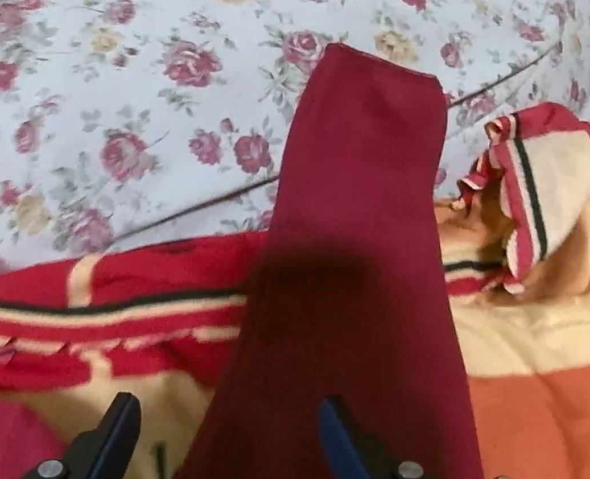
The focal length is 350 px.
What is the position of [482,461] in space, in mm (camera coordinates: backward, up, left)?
(-117, -91, -91)

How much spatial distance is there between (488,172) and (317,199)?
120 millimetres

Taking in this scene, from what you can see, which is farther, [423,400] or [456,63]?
[456,63]

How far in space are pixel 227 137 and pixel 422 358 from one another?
0.472 feet

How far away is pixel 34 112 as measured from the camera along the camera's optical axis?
0.145 m

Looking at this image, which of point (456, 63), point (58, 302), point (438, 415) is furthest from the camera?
point (456, 63)

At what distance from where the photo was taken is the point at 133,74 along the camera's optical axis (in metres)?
0.157

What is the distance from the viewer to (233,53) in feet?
0.551

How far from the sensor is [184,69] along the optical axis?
16.3 centimetres

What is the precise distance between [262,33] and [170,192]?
0.104 metres

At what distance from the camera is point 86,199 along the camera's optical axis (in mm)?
165

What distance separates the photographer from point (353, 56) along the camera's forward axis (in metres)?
0.180

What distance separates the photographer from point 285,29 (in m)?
0.172

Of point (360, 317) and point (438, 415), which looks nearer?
point (438, 415)

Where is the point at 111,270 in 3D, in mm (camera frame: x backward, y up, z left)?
(-160, -13, 93)

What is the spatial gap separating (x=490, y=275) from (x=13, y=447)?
0.275 m

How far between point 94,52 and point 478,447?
0.275m

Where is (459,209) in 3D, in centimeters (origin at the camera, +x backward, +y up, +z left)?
(-21.4, 2.4, -11.0)

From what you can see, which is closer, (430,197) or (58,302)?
(58,302)

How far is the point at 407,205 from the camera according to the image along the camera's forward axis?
192 millimetres

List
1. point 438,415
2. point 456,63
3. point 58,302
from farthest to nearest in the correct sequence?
point 456,63 → point 58,302 → point 438,415

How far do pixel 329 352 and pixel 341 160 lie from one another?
0.100 m

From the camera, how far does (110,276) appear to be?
0.523 feet
